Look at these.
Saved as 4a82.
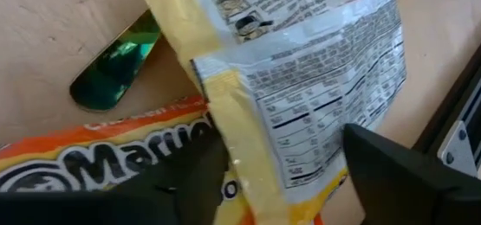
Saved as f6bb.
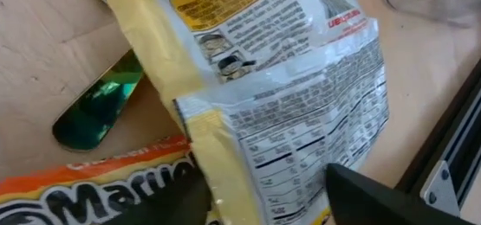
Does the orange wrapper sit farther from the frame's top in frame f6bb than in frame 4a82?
Yes
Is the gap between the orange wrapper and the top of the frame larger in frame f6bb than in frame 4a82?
Yes
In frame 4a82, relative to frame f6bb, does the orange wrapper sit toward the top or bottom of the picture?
Top
